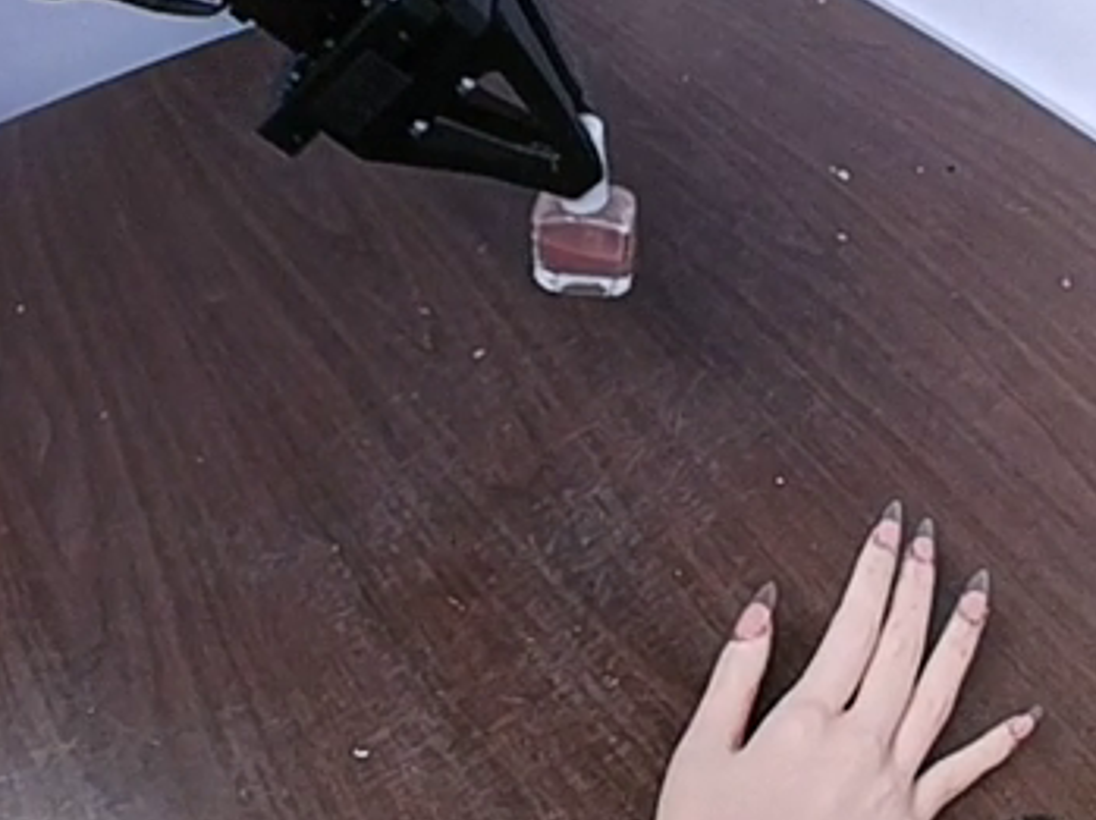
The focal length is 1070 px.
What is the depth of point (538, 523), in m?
0.420
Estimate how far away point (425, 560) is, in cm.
40.8
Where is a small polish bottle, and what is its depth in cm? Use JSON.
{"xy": [585, 240], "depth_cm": 36.0}
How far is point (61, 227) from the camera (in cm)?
56.8
